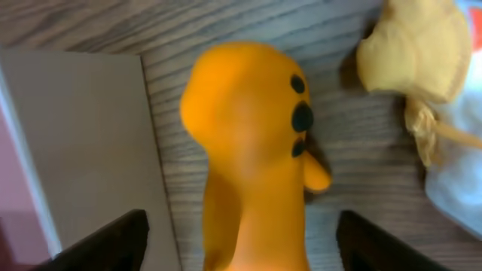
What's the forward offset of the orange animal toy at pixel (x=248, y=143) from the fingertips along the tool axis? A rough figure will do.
2 cm from the fingertips.

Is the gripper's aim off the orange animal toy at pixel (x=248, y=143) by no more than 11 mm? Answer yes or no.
no

